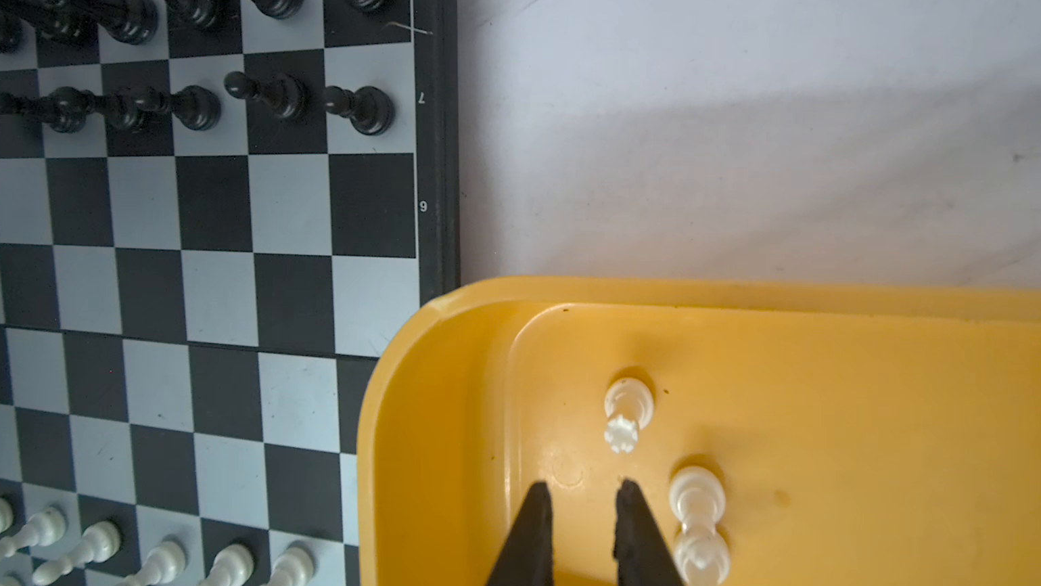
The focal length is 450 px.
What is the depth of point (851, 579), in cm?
15.9
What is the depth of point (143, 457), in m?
0.200
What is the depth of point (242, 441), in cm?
18.8
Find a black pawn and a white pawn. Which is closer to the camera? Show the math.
Black pawn: at (368, 107), depth ≈ 15.5 cm
White pawn: at (166, 559), depth ≈ 19.5 cm
Compare the depths: 15.5 < 19.5
Closer: black pawn
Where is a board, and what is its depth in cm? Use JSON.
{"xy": [188, 282], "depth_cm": 18.7}
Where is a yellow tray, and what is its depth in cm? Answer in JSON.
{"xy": [977, 457], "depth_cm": 14.7}
